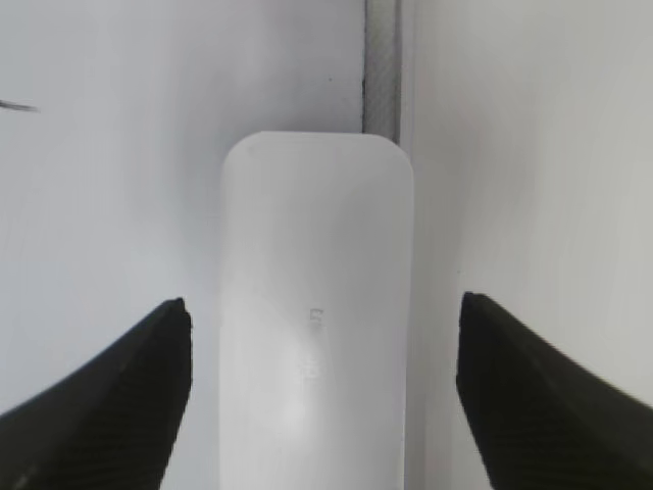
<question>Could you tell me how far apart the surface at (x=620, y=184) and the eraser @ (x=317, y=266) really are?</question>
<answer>~130 mm</answer>
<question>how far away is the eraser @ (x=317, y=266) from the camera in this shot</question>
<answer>~164 mm</answer>
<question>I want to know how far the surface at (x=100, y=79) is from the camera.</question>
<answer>~180 mm</answer>
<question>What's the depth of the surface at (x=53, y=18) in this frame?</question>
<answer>~176 mm</answer>
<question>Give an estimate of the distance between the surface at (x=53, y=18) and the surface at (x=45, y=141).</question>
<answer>~43 mm</answer>
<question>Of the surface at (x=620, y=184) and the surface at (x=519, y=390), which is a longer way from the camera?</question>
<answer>The surface at (x=620, y=184)</answer>
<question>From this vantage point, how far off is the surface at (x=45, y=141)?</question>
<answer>~182 mm</answer>
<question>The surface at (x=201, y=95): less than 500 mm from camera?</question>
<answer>Yes</answer>
